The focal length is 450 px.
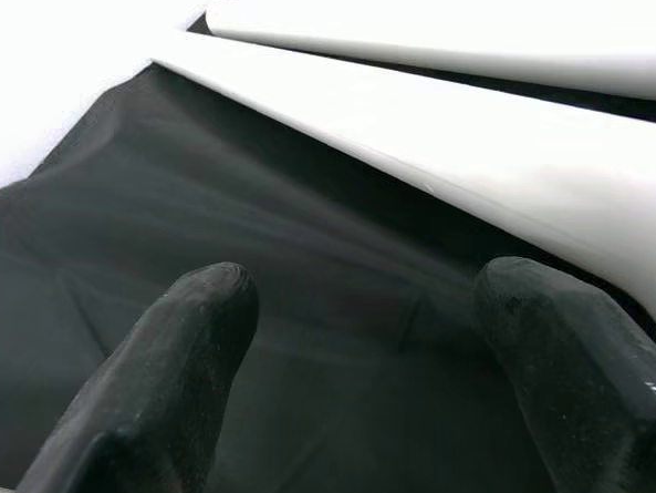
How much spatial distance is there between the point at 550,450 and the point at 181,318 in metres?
0.062

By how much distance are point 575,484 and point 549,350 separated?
2.0 cm

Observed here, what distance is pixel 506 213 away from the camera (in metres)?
0.119

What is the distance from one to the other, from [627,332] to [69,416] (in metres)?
0.077

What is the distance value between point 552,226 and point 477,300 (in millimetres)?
28

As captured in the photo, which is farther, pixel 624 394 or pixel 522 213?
pixel 522 213

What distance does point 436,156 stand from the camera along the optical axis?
130 millimetres

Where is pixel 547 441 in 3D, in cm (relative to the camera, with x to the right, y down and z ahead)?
(3.6, 3.2, 7.2)

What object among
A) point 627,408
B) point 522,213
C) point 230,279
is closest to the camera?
point 627,408

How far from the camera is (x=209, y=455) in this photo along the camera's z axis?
0.071 meters

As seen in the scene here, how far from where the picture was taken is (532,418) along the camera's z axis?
0.254 feet

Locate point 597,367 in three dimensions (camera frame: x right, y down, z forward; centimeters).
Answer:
(3.6, 1.6, 6.0)

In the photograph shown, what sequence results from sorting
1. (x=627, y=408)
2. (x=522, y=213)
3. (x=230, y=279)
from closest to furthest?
(x=627, y=408) → (x=230, y=279) → (x=522, y=213)

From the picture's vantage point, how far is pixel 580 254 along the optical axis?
0.104 meters

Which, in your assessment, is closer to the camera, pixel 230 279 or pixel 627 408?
pixel 627 408

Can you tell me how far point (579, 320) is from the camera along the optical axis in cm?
6.6

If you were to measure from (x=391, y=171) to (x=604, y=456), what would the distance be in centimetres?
10.3

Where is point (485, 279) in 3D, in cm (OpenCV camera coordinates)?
(3.5, 0.7, 9.9)

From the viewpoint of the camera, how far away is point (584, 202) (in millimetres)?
100

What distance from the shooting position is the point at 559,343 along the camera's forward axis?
0.067 metres

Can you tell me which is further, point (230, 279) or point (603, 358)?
point (230, 279)

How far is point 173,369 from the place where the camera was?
61 millimetres
